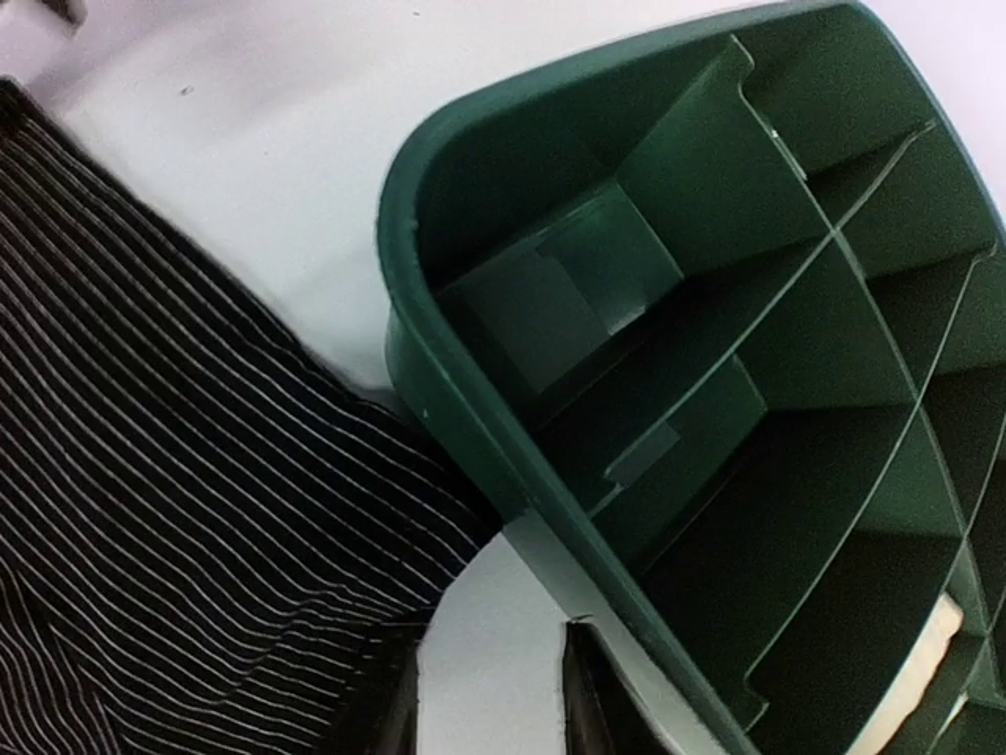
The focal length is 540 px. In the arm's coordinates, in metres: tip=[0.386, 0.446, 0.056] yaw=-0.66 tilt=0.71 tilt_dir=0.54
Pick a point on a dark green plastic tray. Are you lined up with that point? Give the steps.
Dark green plastic tray: at (697, 271)
Going straight down, the gripper lands at: (431, 598)
Gap right in the picture ≈ 0.092 m
Gap up in the picture ≈ 0.105 m
Picture right, in the arm's axes = (cos(yaw), sin(yaw)) = (cos(-0.66), sin(-0.66)) = (0.790, -0.613)
Picture up, in the arm's axes = (-sin(yaw), cos(yaw)) = (0.613, 0.790)
Move = gap right × picture right + gap up × picture up = 0.092 × (0.790, -0.613) + 0.105 × (0.613, 0.790) = (0.137, 0.027) m
New position = tip + move = (0.386, 0.446) + (0.137, 0.027) = (0.523, 0.473) m
Length of the move = √(0.137² + 0.027²) = 0.140 m
Lined up (within 0.02 m)? 0.140 ≥ 0.02, so no
